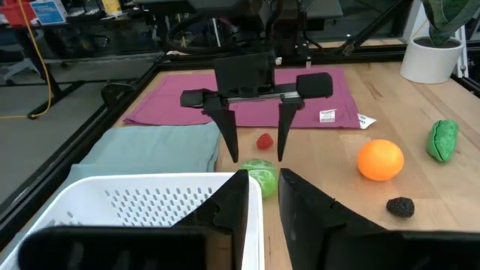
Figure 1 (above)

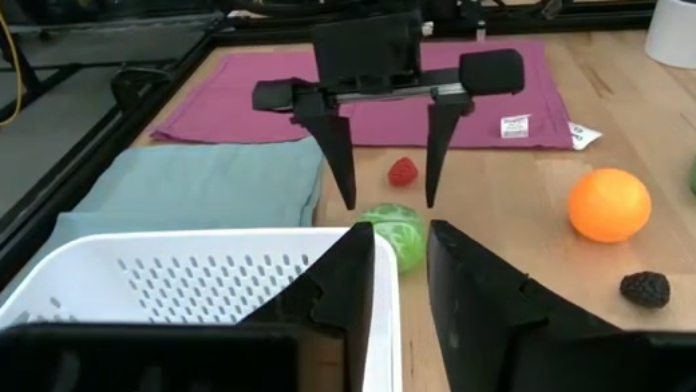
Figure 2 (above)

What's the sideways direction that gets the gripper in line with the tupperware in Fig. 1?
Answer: Left.
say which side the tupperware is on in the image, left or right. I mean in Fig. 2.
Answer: Left.
